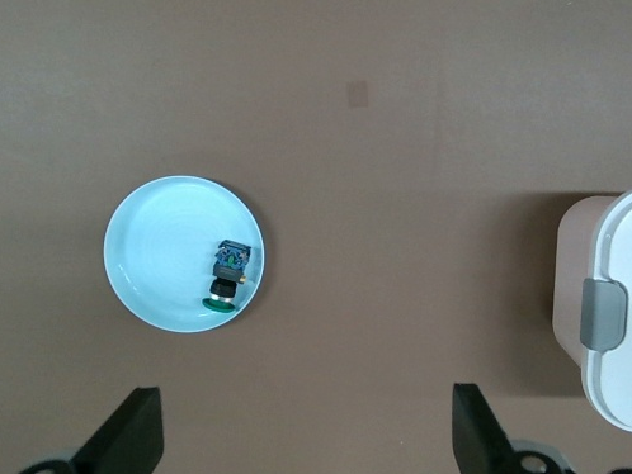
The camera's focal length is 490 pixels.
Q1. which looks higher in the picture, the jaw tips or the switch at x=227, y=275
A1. the switch at x=227, y=275

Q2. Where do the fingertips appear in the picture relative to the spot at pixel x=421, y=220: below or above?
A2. below

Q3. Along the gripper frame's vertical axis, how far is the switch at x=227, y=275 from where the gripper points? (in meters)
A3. down by 0.048

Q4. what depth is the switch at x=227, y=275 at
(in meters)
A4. 0.555

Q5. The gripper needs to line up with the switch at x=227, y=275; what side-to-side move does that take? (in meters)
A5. left by 0.119

